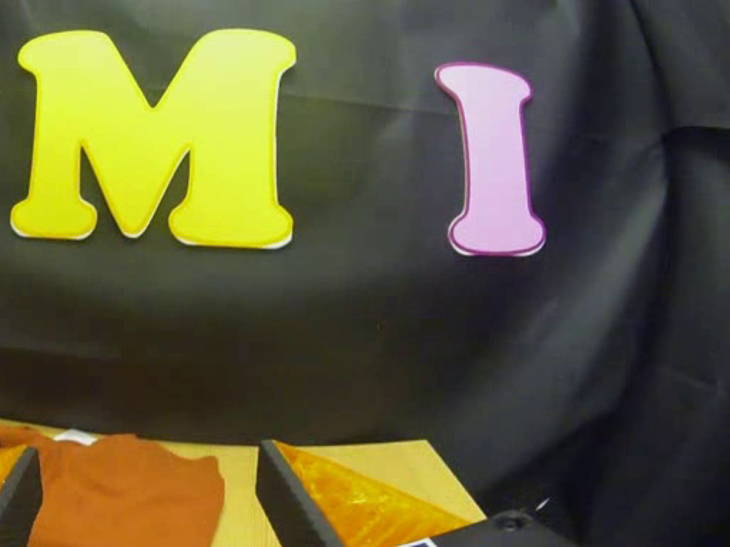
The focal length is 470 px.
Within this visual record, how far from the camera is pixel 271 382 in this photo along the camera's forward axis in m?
0.628

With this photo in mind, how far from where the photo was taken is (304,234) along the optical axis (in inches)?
22.64

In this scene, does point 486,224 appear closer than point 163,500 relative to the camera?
No

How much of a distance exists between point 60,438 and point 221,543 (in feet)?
1.045

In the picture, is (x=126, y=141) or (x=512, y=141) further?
(x=512, y=141)

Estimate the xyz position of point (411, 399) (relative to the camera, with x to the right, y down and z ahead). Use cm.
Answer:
(8.7, 21.8, 70.7)

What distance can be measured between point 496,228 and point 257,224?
1.164 feet

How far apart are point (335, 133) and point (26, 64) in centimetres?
41.9

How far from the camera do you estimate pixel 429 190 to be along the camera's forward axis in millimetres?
621

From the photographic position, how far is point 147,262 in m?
0.514

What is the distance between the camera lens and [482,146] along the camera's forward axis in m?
0.635

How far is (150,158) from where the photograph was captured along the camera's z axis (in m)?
0.486

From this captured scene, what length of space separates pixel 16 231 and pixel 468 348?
26.78 inches

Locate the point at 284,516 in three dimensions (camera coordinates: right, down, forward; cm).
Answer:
(-1.4, 7.5, 11.0)

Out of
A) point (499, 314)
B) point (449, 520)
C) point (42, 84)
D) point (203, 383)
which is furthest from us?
point (499, 314)

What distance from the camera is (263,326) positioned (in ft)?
1.934

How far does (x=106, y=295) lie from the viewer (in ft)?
1.656

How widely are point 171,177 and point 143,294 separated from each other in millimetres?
172

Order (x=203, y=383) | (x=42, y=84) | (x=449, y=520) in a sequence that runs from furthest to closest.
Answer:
(x=203, y=383)
(x=42, y=84)
(x=449, y=520)

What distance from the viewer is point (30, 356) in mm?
495

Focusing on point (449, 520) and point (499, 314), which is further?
point (499, 314)

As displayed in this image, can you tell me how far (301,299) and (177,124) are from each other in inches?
11.67

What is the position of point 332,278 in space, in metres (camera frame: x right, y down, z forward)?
(-0.042, 0.007, 0.601)
